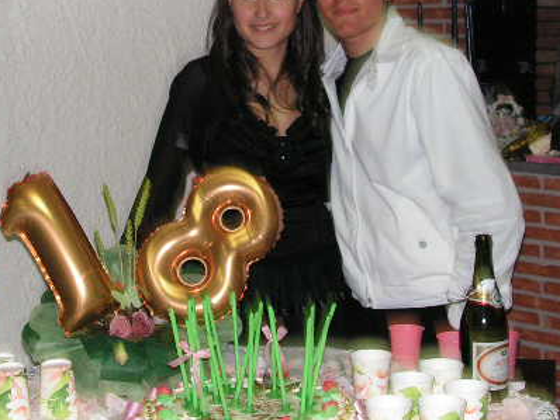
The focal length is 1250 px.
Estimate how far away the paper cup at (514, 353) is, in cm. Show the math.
Edge pixels: (515, 328), (510, 379)
Real size ≈ 9.9 cm
Apparent size = √((515 - 510)² + (379 - 328)²) = 51 px
Depth = focal length · real size / apparent size = 1250 · 9.9 / 51 = 242.6 cm
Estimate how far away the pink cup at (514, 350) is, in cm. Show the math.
Edge pixels: (515, 328), (510, 379)
Real size ≈ 9.9 cm
Apparent size = √((515 - 510)² + (379 - 328)²) = 51 px
Depth = focal length · real size / apparent size = 1250 · 9.9 / 51 = 242.6 cm
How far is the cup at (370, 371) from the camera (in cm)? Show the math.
Edge pixels: (368, 348), (368, 399)
Real size ≈ 9.1 cm
Apparent size = 399 - 348 = 51 px
Depth = focal length · real size / apparent size = 1250 · 9.1 / 51 = 223.0 cm
